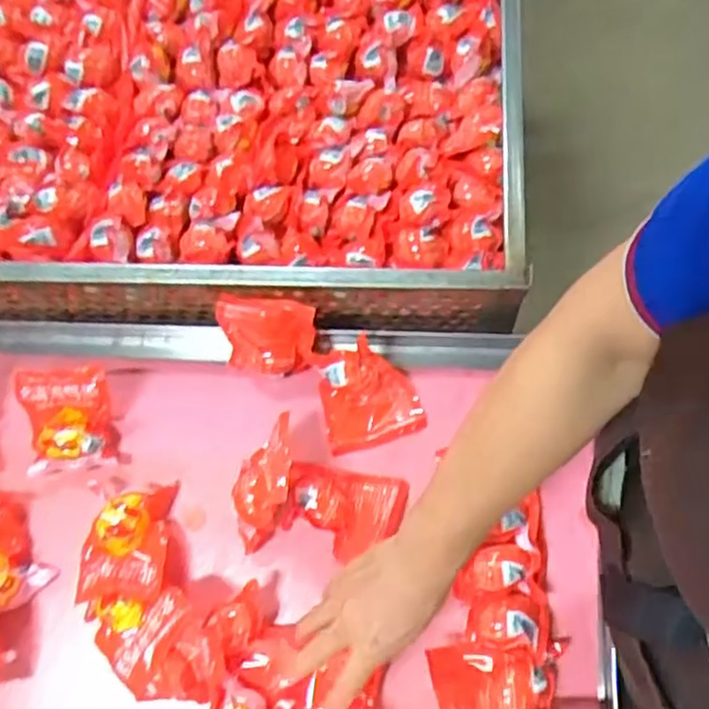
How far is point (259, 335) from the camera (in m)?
0.66
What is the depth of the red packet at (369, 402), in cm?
68.1
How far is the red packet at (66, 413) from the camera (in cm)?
67.0
